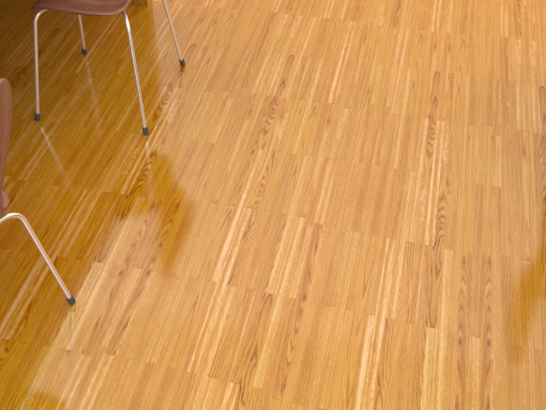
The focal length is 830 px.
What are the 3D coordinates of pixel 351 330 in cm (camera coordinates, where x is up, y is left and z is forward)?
(-31, -19, 205)

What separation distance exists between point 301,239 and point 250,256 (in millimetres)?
152

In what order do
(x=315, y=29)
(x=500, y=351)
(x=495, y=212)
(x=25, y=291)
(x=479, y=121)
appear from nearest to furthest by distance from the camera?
(x=500, y=351) → (x=25, y=291) → (x=495, y=212) → (x=479, y=121) → (x=315, y=29)

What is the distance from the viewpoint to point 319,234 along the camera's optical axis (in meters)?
2.30

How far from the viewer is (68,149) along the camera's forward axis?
2584mm

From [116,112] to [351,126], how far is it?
30.1 inches

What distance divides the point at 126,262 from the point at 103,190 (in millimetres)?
305

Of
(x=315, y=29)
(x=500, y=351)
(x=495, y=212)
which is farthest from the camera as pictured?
(x=315, y=29)

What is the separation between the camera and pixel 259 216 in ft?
7.73

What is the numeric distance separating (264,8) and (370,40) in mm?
459

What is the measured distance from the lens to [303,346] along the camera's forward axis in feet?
6.60

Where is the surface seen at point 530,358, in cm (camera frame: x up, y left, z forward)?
(-37, -62, 198)

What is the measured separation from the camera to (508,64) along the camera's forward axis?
2.95 metres

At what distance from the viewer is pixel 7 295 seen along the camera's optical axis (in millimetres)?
2142

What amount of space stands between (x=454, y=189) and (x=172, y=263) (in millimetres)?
856

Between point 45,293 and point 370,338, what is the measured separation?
0.83 m

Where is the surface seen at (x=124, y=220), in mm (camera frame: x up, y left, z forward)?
(-44, 414, 2344)

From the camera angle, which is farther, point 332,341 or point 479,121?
point 479,121

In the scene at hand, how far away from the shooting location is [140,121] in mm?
2693

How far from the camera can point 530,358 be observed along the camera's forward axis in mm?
1978

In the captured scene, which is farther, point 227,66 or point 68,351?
point 227,66

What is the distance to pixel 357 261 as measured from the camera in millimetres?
2223

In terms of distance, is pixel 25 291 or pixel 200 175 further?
pixel 200 175
